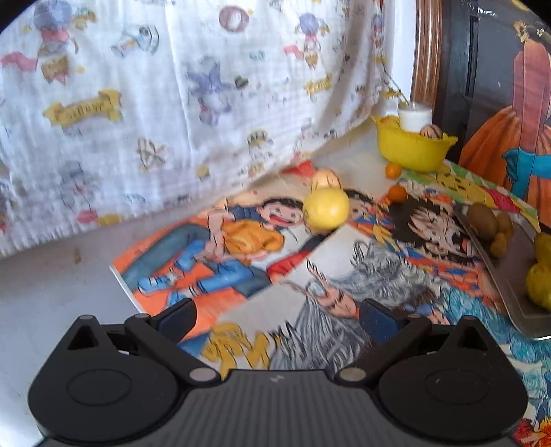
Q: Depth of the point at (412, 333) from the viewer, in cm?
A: The z-distance from the camera to the point at (412, 333) is 7.6 cm.
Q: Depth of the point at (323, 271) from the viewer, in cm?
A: The z-distance from the camera to the point at (323, 271) is 25.9 cm.
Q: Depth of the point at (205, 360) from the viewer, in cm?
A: The z-distance from the camera to the point at (205, 360) is 15.9 cm.
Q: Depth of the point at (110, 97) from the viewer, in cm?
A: The z-distance from the camera to the point at (110, 97) is 15.7 cm.
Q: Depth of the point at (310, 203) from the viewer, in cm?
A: The z-distance from the camera to the point at (310, 203) is 30.0 cm.
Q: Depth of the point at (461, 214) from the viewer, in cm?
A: The z-distance from the camera to the point at (461, 214) is 35.7 cm.
